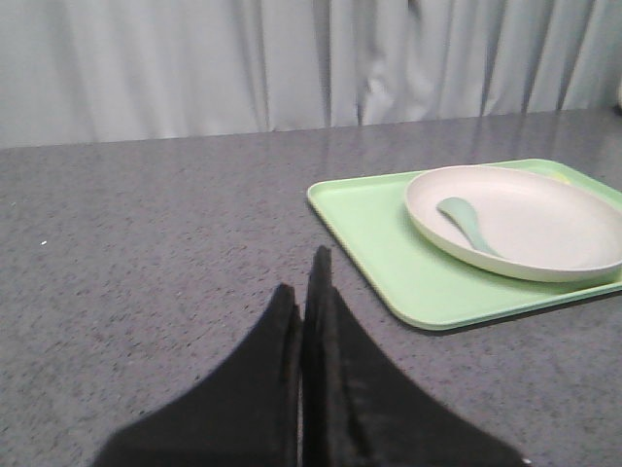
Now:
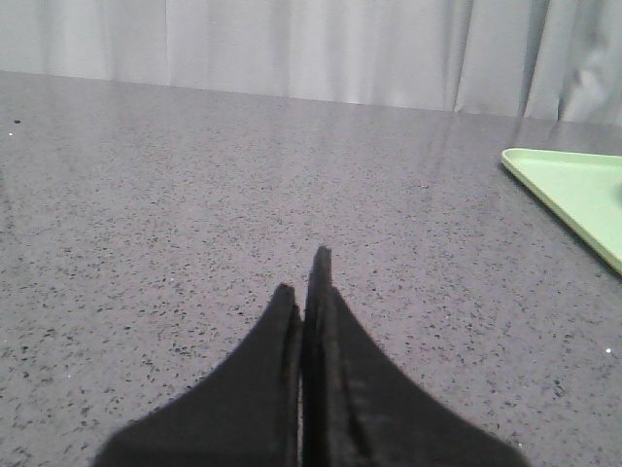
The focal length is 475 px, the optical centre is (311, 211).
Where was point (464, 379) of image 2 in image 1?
out of view
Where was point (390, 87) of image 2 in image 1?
[203, 116]
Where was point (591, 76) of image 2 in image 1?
[378, 84]
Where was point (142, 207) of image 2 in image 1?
out of view
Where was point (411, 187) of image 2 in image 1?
[229, 251]
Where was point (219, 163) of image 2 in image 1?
[24, 268]
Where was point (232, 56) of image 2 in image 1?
[21, 109]
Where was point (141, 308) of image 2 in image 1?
out of view
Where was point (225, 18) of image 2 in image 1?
[4, 71]
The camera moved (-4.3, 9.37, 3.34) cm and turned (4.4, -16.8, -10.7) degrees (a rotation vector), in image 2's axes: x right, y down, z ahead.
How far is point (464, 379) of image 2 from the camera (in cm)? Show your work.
In image 1: out of view, so can't triangulate
Estimated depth ≈ 21.8 cm
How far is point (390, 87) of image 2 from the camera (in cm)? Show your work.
In image 1: (203, 116)
Lens distortion: small
Corrected for the turn = (203, 116) rotated by (-4.4, 16.8, 10.7) degrees = (359, 150)
Disparity in y = 150 - 87 = 63 px
Pixels from centre = 150 - 211 = -61 px
Depth = (focal length · move down - pixels from centre · move ahead) / disparity = (475 · 9.37 - (-61) · 3.34) / 63 = (4450.75 - (-203.74)) / 63 = 4654.49 / 63 = 73.9 cm
